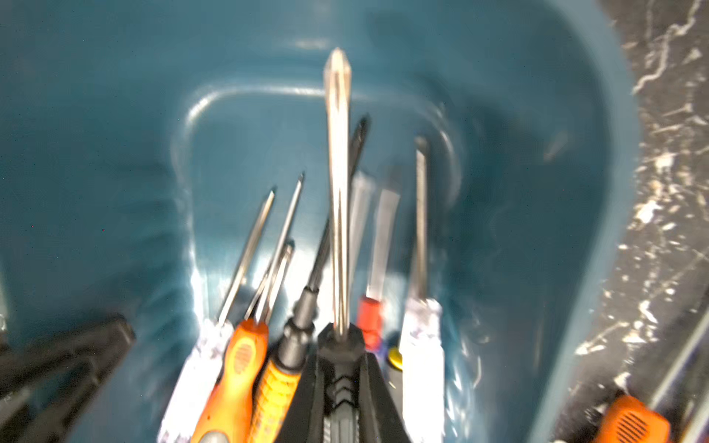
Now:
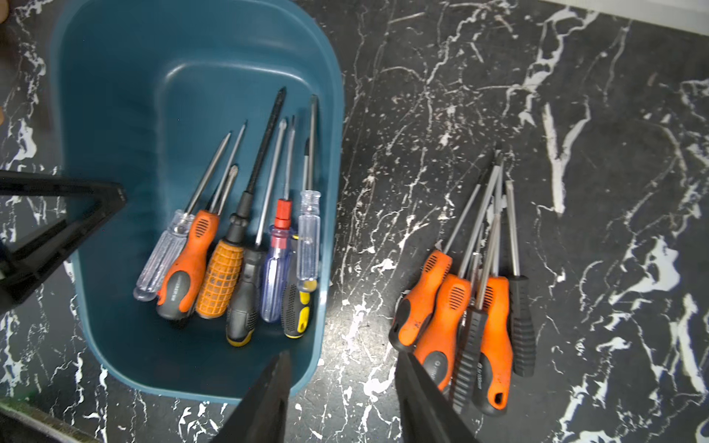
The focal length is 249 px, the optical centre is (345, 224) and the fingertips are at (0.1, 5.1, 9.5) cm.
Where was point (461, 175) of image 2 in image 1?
[674, 273]
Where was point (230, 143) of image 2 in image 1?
[277, 209]
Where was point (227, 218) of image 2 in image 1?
[279, 326]
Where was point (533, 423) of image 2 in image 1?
out of view
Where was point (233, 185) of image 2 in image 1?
[287, 276]
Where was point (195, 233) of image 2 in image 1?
[234, 366]
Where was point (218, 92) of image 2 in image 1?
[266, 130]
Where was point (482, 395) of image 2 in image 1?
out of view
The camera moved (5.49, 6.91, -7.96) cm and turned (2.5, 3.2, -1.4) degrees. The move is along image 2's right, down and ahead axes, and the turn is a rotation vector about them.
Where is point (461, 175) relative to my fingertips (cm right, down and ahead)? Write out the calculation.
Same point in image 1: (674, 273)
Lens distortion: small
With the camera's turn undone = (674, 273) rotated by (-2.5, -3.2, 1.4) degrees = (640, 288)
Shift in x = 640 - 461 = 179 px
Pixels from centre = 640 - 345 = 295 px
Depth = (focal length * move right - pixels from centre * move ahead) / shift = (249 * 5.49 - 295 * (-7.96)) / 179 = (1367.01 - (-2348.2)) / 179 = 3715.21 / 179 = 20.8 cm
Right of the camera ≈ 9.7 cm
Down from the camera ≈ -3.8 cm
Offset = (right, down, depth) - fingertips = (9.7, -3.8, 20.8) - (0.1, 5.1, 9.5) = (9.6, -8.9, 11.3) cm
Between the fingers? no
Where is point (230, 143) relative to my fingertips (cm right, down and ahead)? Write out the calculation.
Same point in image 1: (277, 209)
Lens distortion: small
With the camera's turn undone = (277, 209) rotated by (-2.5, -3.2, 1.4) degrees = (262, 218)
Shift in y = 218 - 143 = 75 px
Pixels from centre = 218 - 224 = -6 px
Depth = (focal length * move down - pixels from centre * move ahead) / shift = (249 * 6.91 - (-6) * (-7.96)) / 75 = (1720.59 - 47.76) / 75 = 1672.83 / 75 = 22.3 cm
Right of the camera ≈ -10.3 cm
Down from the camera ≈ -6.8 cm
Offset = (right, down, depth) - fingertips = (-10.3, -6.8, 22.3) - (0.1, 5.1, 9.5) = (-10.4, -11.9, 12.8) cm
Between the fingers? no
